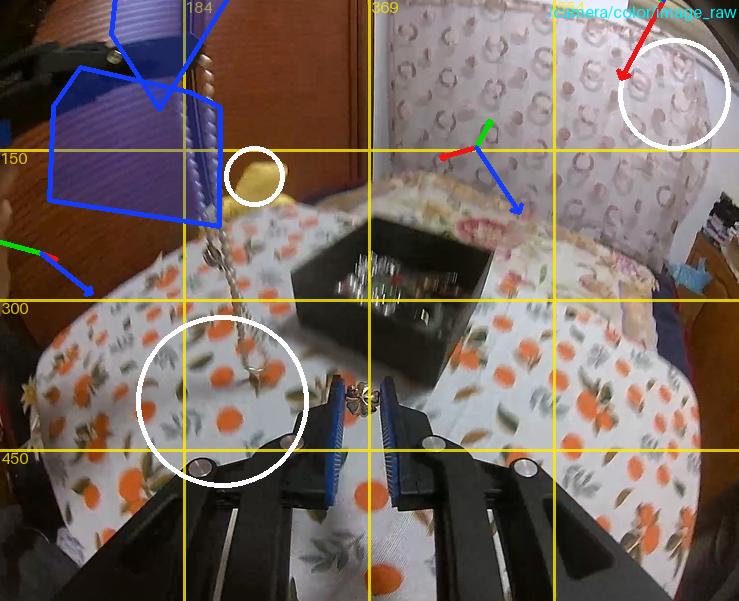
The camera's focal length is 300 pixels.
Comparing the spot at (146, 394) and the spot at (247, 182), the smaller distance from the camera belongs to the spot at (146, 394).
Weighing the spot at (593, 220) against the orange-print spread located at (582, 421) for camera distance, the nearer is the orange-print spread located at (582, 421).
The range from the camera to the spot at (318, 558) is 11.9cm.
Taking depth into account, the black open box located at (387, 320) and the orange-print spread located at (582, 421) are 18.0cm apart.
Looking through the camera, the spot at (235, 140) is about 75.9cm away.
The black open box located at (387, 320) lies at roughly 19.2cm from the camera.
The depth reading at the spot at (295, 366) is 22.6cm.
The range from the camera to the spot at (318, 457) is 7.3cm.
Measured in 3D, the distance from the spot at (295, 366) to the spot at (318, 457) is 16.0cm.
